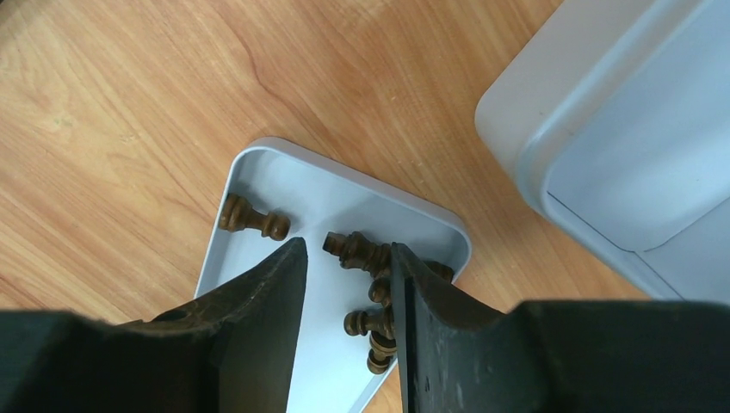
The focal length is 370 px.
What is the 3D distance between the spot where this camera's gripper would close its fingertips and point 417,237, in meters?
0.031

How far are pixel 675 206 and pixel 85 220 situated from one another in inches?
9.86

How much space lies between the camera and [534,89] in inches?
3.83

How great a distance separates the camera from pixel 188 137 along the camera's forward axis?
14.7 centimetres

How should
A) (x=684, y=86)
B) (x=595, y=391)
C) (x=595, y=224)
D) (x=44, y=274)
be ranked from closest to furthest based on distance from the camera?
1. (x=595, y=391)
2. (x=684, y=86)
3. (x=595, y=224)
4. (x=44, y=274)

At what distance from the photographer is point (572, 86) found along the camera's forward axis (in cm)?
8.0

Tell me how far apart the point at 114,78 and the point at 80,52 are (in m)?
0.014

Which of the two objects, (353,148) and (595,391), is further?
(353,148)

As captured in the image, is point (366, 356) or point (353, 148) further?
point (366, 356)

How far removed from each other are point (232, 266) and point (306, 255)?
0.044 meters

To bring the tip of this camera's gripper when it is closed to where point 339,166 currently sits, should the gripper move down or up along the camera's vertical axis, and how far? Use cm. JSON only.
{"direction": "up", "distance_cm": 3.3}

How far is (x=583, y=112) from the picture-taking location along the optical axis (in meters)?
0.076

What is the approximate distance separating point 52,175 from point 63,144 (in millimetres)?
17

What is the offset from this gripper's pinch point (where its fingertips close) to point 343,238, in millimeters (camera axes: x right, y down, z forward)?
(-1, -4, 6)

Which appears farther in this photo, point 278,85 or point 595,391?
point 278,85

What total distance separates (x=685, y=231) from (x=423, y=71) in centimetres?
12.2

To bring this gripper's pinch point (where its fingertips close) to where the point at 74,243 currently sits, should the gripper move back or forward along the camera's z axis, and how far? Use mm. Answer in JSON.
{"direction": "forward", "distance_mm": 26}

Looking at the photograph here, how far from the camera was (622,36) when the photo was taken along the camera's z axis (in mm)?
74

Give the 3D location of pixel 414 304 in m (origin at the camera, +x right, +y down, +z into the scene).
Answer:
(0.012, 0.023, 0.087)

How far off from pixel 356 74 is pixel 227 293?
8.5cm

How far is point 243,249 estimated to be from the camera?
0.165 meters

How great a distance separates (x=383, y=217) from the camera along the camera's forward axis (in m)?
0.153

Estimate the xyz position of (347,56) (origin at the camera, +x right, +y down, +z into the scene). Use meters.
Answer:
(-0.005, -0.052, 0.129)

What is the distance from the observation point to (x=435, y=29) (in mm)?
123

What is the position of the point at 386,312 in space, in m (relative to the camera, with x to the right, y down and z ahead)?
(0.011, 0.049, 0.166)

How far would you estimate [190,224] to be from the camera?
0.542 feet

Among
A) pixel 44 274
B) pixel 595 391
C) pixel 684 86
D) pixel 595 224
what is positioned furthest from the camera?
pixel 44 274
